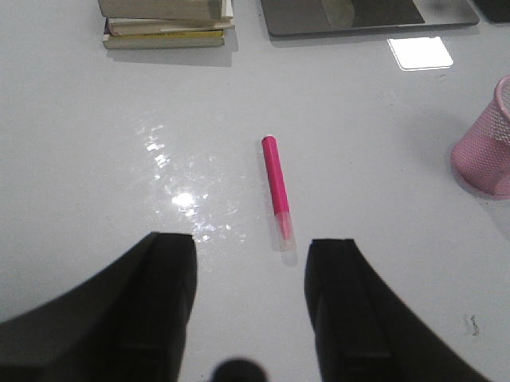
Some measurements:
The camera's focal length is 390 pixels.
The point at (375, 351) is 269 mm above the tabletop.
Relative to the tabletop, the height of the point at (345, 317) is 263 mm.
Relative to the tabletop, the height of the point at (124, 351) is 262 mm.
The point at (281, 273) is 0 mm above the tabletop.
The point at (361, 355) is 270 mm above the tabletop.
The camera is 347 mm above the tabletop.
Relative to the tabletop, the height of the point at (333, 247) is 247 mm.
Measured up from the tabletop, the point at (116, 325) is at 264 mm.
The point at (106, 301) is 267 mm above the tabletop.
